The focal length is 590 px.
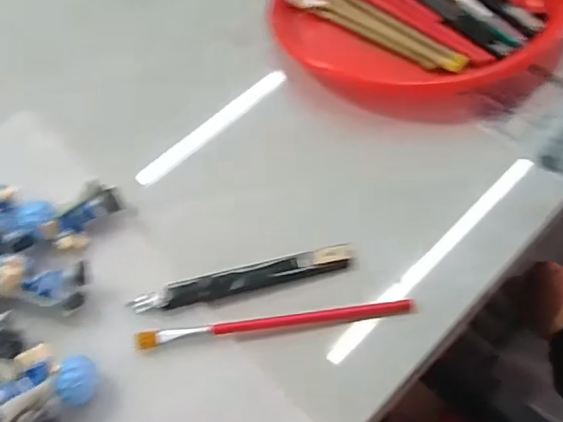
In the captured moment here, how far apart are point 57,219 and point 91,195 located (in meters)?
0.027

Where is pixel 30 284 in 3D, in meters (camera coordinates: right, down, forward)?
(-0.148, 0.044, 0.370)

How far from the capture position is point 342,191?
428 millimetres

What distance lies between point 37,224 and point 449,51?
1.048ft

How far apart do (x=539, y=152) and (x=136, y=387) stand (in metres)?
0.308

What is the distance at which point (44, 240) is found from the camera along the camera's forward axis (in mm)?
399

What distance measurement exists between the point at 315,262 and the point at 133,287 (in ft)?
0.385

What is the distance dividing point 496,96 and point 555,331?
0.206 meters

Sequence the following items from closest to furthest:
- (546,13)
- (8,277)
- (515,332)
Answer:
(8,277)
(546,13)
(515,332)

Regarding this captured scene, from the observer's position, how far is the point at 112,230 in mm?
408

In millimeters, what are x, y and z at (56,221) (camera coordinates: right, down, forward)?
(-144, 7, 400)

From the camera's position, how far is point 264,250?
418mm

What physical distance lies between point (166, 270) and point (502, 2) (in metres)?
0.329

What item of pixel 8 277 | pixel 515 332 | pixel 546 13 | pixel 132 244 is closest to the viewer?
pixel 8 277

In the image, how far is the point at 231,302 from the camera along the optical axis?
14.84 inches

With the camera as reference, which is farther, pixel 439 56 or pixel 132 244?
pixel 439 56

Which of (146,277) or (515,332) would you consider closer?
(146,277)

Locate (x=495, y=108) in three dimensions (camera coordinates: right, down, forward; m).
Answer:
(0.159, -0.077, 0.428)

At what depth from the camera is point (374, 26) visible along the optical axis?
47.6 centimetres

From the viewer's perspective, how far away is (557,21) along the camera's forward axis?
439 mm

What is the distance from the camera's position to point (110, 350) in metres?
0.367

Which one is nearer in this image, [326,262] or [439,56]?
[326,262]

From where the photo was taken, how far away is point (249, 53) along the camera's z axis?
1.553 feet
